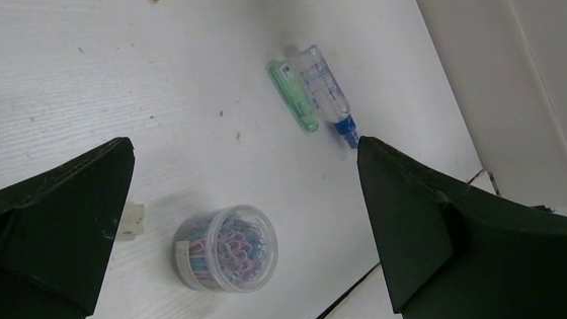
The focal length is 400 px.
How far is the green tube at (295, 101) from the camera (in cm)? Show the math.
Physical size ≈ 8.9 cm
Edges: (274, 60), (311, 131)
Size in the image = √((311 - 274)² + (131 - 60)²) = 80 px
Depth = focal length × physical size / size in the image = 400 × 8.9 / 80 = 44.5 cm
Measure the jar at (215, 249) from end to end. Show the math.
Physical size ≈ 7.8 cm
Edges: (172, 249), (277, 249)
Size in the image = 277 - 172 = 105 px
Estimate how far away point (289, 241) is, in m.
0.372
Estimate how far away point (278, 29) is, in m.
0.462
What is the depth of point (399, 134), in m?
0.572
